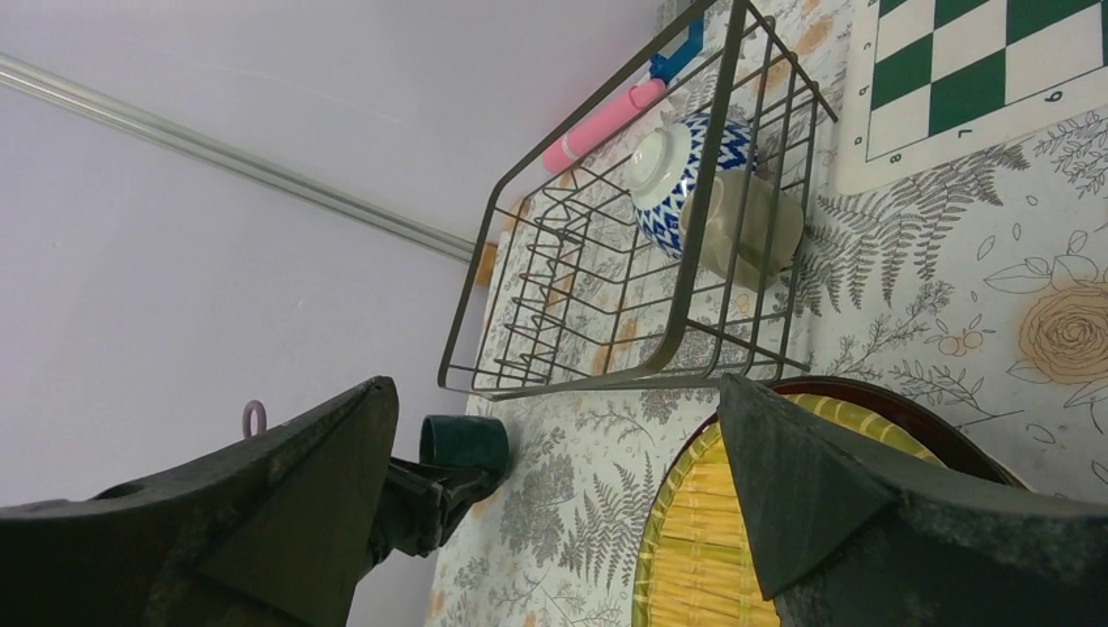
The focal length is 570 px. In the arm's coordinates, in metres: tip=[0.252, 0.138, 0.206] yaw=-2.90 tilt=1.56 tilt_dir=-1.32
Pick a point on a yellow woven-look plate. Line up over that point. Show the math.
Yellow woven-look plate: pixel (698, 591)
Going straight down, the gripper lands at: (990, 521)
Error right in the image ≈ -0.107 m
Error up in the image ≈ -0.012 m
Image right, in the arm's axes = (cos(yaw), sin(yaw)) = (cos(-2.90), sin(-2.90)) = (-0.971, -0.239)
Image up, in the arm's axes = (-sin(yaw), cos(yaw)) = (0.239, -0.971)
Move = error right × image right + error up × image up = -0.107 × (-0.971, -0.239) + (-0.012) × (0.239, -0.971) = (0.101, 0.037) m
New position = tip + move = (0.252, 0.138) + (0.101, 0.037) = (0.353, 0.175) m
Length of the move = √(0.101² + 0.037²) = 0.108 m
Already lined up (within 0.02 m)? 0.108 ≥ 0.02, so no
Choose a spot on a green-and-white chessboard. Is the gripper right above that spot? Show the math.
Green-and-white chessboard: pixel (971, 71)
Going straight down, the gripper lands at: (990, 521)
Error right in the image ≈ 0.092 m, after correcting for the viewing angle (in raw pixels, the point is left of the landing spot)
Error up in the image ≈ 0.215 m
Image right, in the arm's axes = (cos(yaw), sin(yaw)) = (cos(-2.90), sin(-2.90)) = (-0.971, -0.239)
Image up, in the arm's axes = (-sin(yaw), cos(yaw)) = (0.239, -0.971)
Move = error right × image right + error up × image up = 0.092 × (-0.971, -0.239) + 0.215 × (0.239, -0.971) = (-0.038, -0.231) m
New position = tip + move = (0.252, 0.138) + (-0.038, -0.231) = (0.214, -0.093) m
Length of the move = √((-0.038)² + (-0.231)²) = 0.234 m
Lined up (within 0.02 m)? 0.234 ≥ 0.02, so no
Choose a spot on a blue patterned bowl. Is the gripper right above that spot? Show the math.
Blue patterned bowl: pixel (663, 169)
Going straight down, the gripper lands at: (990, 521)
Error right in the image ≈ -0.067 m
Error up in the image ≈ 0.261 m
Image right, in the arm's axes = (cos(yaw), sin(yaw)) = (cos(-2.90), sin(-2.90)) = (-0.971, -0.239)
Image up, in the arm's axes = (-sin(yaw), cos(yaw)) = (0.239, -0.971)
Move = error right × image right + error up × image up = -0.067 × (-0.971, -0.239) + 0.261 × (0.239, -0.971) = (0.127, -0.237) m
New position = tip + move = (0.252, 0.138) + (0.127, -0.237) = (0.379, -0.099) m
Length of the move = √(0.127² + (-0.237)²) = 0.269 m
Lined up (within 0.02 m)? 0.269 ≥ 0.02, so no
